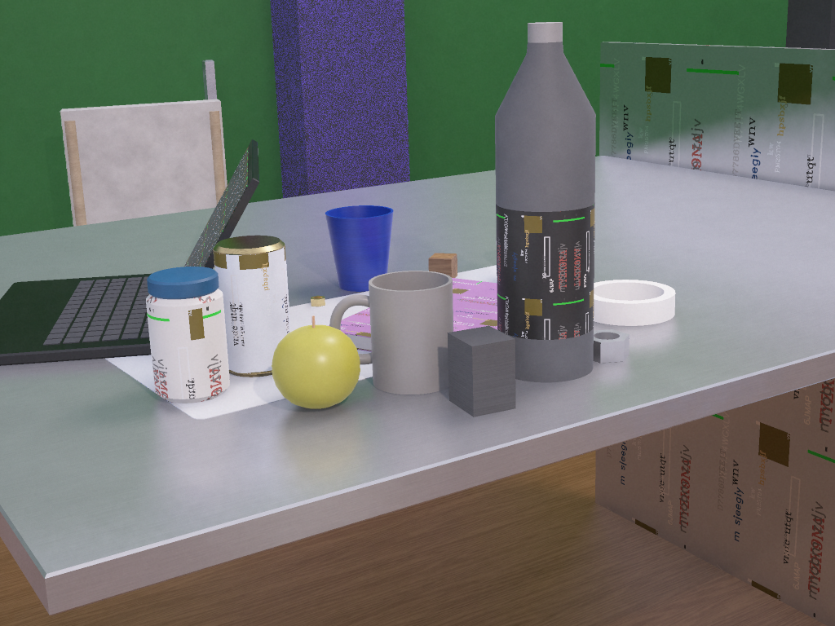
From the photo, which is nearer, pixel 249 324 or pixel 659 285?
pixel 249 324

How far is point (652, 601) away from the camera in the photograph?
215.2 cm

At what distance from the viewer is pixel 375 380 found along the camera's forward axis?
1022 millimetres

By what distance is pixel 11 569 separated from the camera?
235.6 centimetres

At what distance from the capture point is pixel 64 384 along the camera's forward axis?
106.1cm

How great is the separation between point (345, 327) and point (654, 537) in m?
1.444

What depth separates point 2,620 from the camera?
2.162 metres

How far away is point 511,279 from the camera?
1012 millimetres

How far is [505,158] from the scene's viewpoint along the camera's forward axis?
989mm

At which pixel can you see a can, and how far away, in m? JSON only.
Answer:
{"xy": [253, 301], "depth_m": 1.038}

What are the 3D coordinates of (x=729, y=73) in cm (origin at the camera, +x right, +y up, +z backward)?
(55.2, 42.4, -202.6)

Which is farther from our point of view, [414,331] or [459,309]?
[459,309]

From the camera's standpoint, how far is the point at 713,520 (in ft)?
7.400

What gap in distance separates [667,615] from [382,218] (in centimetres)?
114.1

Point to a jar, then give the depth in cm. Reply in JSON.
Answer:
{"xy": [187, 334], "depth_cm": 97.7}

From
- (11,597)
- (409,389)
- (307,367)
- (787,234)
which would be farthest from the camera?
(11,597)

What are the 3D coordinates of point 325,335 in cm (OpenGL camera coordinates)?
(-7.7, -1.9, -95.6)

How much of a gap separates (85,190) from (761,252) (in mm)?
2070

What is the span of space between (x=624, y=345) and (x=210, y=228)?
500 mm
